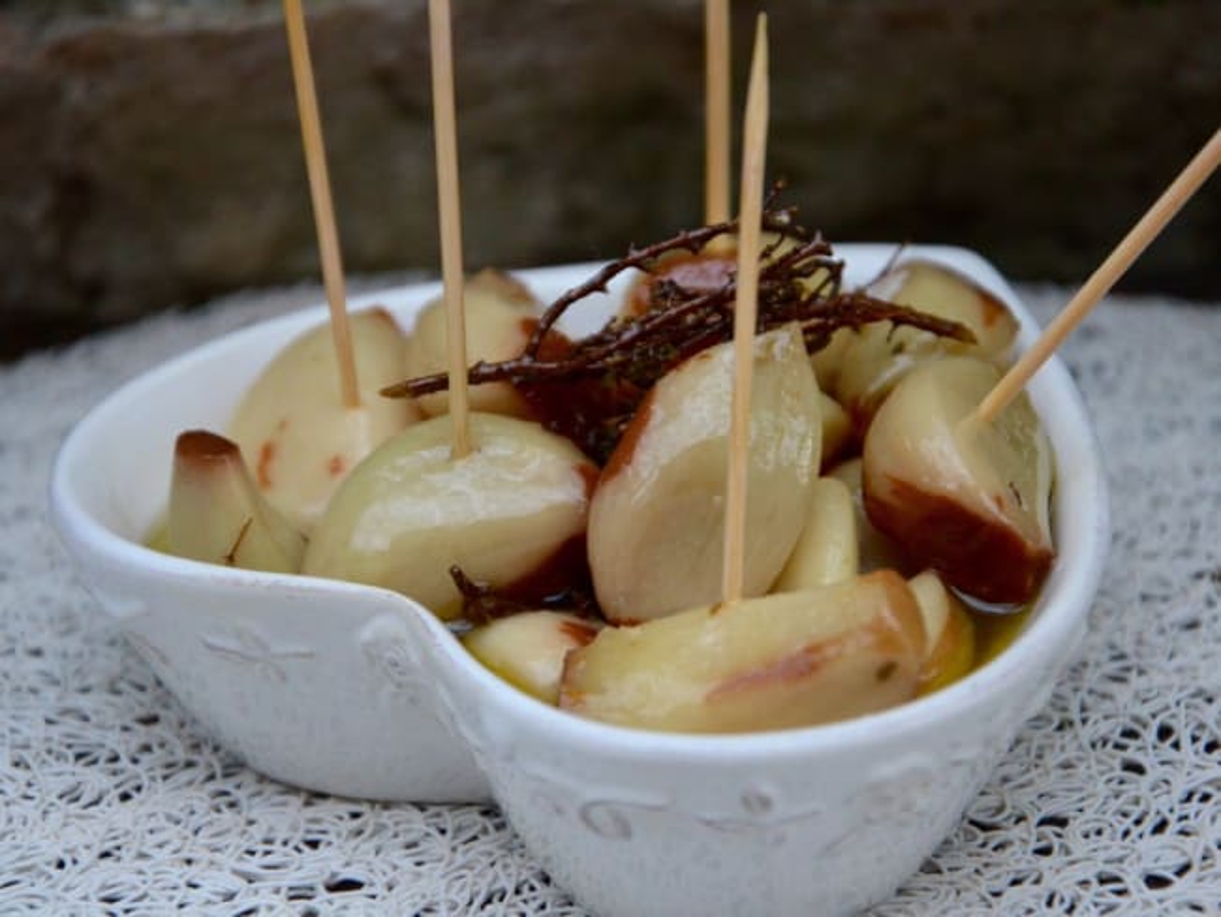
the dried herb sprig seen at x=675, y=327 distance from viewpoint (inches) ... 9.4
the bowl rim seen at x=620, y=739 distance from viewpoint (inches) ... 7.9
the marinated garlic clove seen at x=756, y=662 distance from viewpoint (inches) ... 8.1
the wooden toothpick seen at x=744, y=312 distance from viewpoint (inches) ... 8.3
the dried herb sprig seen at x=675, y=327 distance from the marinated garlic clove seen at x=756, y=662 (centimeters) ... 4.6
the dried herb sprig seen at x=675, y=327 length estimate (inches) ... 2.3
